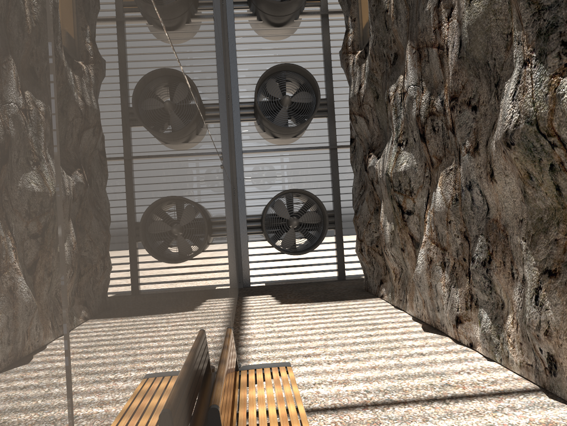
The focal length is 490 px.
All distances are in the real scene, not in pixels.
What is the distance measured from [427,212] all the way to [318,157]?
6626mm

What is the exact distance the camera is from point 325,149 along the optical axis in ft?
43.5

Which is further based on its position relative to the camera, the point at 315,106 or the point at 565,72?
the point at 315,106

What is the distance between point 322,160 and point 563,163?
9639 millimetres

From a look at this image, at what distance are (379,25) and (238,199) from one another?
240 inches

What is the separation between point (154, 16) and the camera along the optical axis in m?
1.97

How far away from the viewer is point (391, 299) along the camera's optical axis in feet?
29.8

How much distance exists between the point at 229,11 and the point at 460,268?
10.0 metres

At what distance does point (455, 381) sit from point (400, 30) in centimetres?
534

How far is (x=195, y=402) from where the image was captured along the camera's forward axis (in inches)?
97.7

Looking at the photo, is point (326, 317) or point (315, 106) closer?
point (326, 317)

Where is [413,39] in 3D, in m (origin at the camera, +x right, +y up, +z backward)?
(1.87, 2.48, -7.05)

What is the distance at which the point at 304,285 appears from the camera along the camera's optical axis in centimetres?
1252

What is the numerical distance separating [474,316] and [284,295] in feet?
19.1

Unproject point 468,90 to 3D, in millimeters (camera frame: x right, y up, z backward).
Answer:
(2056, 1359, -5466)

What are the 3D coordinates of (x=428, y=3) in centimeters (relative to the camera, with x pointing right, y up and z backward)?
(189, 273, -639)

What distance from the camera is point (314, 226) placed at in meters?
13.2

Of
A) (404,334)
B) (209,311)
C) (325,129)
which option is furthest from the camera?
(325,129)

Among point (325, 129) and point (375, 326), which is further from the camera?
point (325, 129)

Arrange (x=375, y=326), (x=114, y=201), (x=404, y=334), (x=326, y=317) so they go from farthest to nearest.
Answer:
(x=326, y=317)
(x=375, y=326)
(x=404, y=334)
(x=114, y=201)

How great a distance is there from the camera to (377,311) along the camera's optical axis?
8.50 metres

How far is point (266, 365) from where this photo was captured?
13.4 ft

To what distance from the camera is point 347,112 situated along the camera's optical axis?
44.2 feet
